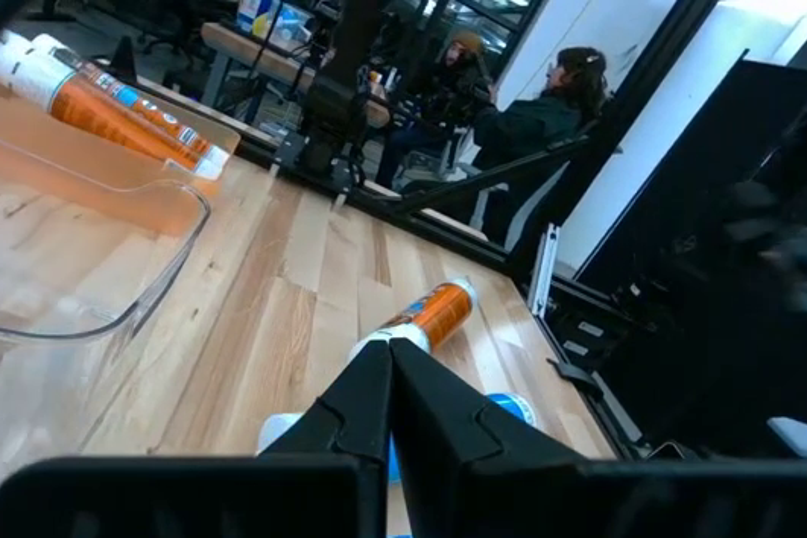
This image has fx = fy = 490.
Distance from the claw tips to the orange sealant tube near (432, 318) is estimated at 13.7 inches.
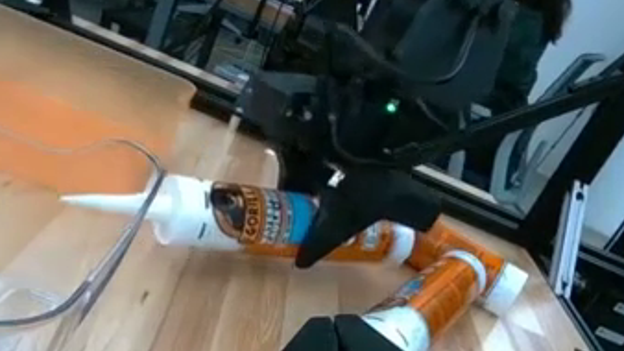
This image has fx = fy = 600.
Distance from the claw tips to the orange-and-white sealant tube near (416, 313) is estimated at 12.8 inches.
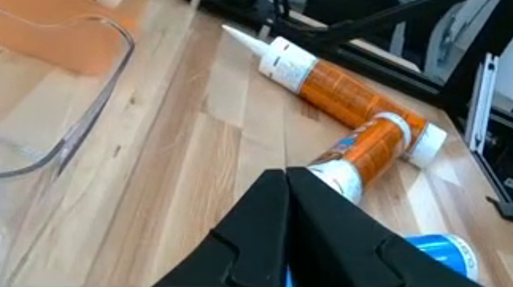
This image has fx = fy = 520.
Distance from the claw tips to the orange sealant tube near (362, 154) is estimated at 13.9 inches.
